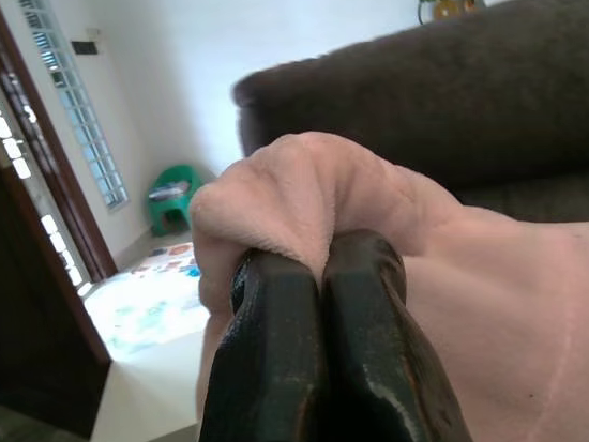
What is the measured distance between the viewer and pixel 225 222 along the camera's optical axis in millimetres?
87

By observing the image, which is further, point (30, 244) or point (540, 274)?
point (30, 244)

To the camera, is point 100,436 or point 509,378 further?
point 100,436

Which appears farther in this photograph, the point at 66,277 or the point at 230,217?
the point at 66,277

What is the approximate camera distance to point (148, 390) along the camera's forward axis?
929 millimetres

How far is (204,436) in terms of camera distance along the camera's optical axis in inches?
2.38

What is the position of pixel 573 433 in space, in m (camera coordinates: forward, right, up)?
(0.088, 0.056, -0.043)

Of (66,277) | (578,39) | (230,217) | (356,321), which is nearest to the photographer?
(356,321)

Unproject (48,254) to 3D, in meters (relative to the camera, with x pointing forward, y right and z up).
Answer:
(0.958, -0.558, -0.075)

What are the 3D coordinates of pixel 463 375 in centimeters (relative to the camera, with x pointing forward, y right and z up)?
(9.5, 3.7, -3.4)

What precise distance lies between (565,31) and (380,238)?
21.02 inches

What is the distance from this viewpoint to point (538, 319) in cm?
9.8

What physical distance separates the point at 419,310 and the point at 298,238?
41 millimetres

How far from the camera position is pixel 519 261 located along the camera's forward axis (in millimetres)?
110

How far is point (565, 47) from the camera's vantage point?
19.31 inches

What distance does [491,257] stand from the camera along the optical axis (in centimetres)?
11.2

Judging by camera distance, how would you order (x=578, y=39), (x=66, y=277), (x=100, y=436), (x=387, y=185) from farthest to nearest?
1. (x=66, y=277)
2. (x=100, y=436)
3. (x=578, y=39)
4. (x=387, y=185)

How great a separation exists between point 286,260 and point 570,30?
560 mm

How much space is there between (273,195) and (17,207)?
40.13 inches

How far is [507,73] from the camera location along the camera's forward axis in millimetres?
499

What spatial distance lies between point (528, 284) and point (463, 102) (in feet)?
1.483

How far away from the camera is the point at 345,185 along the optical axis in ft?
0.331

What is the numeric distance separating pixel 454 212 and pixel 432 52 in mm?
449
